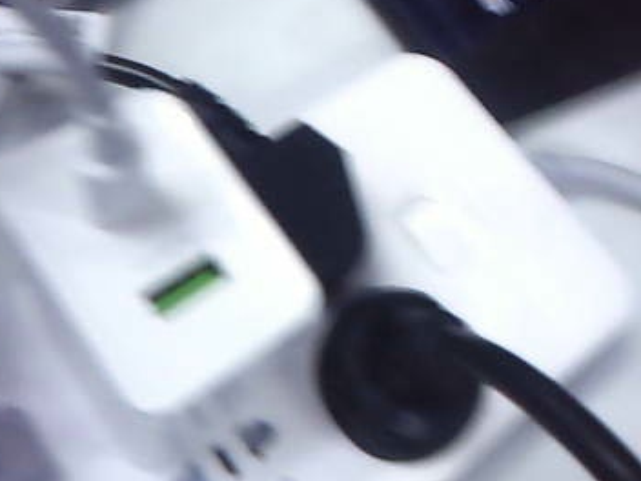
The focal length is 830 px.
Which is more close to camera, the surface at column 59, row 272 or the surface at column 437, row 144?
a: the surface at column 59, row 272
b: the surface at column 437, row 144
a
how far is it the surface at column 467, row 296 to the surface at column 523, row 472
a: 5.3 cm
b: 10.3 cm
a
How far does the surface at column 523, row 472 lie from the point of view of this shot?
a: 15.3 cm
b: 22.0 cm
b
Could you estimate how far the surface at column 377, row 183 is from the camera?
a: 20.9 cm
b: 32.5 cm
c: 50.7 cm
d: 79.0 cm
a
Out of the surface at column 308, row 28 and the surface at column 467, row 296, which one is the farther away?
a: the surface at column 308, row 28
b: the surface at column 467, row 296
a
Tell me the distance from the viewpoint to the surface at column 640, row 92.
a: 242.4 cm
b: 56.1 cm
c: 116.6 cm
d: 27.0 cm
d
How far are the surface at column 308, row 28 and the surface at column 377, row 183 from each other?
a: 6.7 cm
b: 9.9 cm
a
